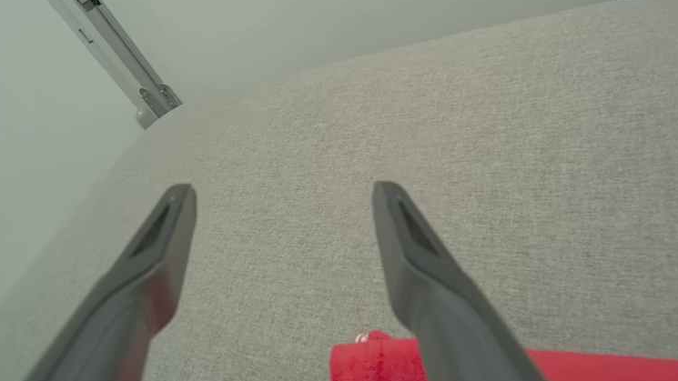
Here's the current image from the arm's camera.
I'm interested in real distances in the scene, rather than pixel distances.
From point 468,257 to point 525,164 it is 0.07 metres.
The distance between the lens and point 232,114 is 0.49 metres.
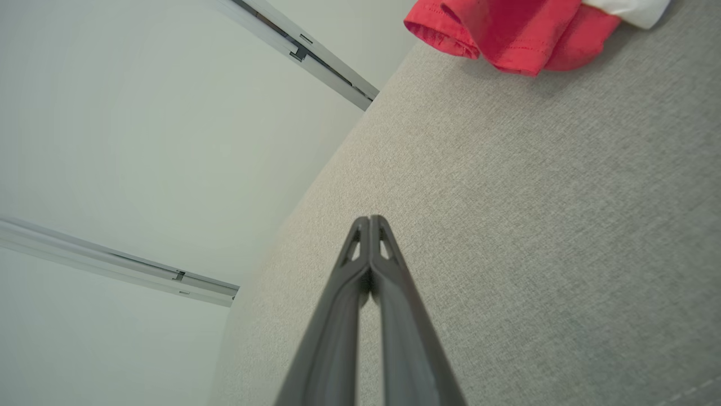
From point 189,42 to point 630,379 it is 0.94 metres.
The distance between the lens and point 405,176 is 0.29 metres.
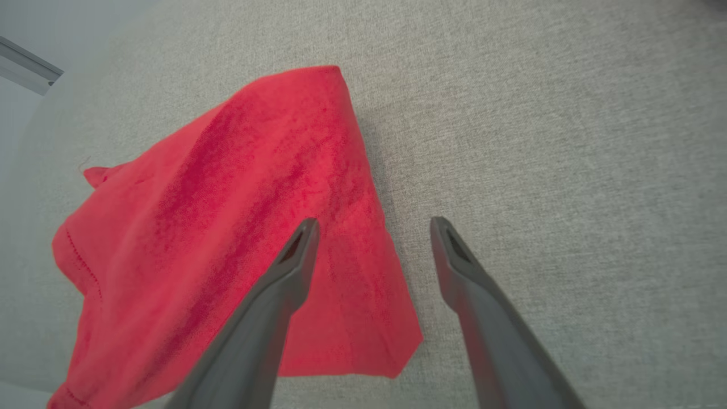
From point 534,174 to point 199,283 it is 0.17 metres.
The distance between the lens and point 563,350 is 0.12 metres.
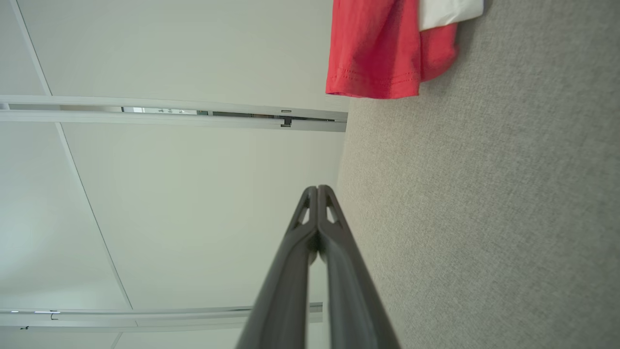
From point 534,253 to point 213,256 it is 1.15 metres.
The distance between the lens and point 213,256 is 1.08 metres.
